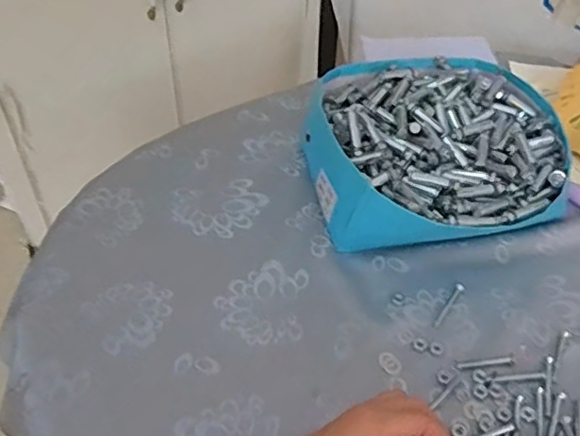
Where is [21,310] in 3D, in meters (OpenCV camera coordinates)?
(-0.251, 0.087, 0.581)

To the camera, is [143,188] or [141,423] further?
[143,188]

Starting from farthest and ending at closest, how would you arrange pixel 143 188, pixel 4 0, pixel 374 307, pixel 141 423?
pixel 4 0 → pixel 143 188 → pixel 374 307 → pixel 141 423

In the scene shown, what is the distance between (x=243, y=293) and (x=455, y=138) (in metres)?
0.288

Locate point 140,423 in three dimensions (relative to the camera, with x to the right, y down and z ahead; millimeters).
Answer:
(-120, 167, 497)

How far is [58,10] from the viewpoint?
1.172 meters

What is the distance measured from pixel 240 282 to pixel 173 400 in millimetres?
130

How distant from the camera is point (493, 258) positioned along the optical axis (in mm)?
616

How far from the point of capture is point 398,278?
600 millimetres

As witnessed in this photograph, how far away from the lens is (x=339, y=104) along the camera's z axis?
27.28 inches

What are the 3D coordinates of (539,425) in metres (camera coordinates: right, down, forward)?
(0.215, 0.178, 0.491)

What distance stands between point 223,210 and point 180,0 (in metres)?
0.801

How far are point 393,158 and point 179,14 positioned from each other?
873 mm

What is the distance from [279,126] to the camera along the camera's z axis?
0.756 meters

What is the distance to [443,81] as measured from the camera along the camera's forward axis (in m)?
0.703

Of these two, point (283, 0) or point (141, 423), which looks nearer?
point (141, 423)

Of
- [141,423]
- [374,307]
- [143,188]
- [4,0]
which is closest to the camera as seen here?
[141,423]

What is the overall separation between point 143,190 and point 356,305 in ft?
0.905

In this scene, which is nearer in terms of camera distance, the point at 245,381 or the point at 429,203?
the point at 245,381

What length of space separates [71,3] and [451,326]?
99.6 centimetres

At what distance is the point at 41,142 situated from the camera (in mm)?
1349

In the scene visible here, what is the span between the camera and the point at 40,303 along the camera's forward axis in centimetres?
58.5

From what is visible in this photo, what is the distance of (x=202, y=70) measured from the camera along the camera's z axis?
142.3cm
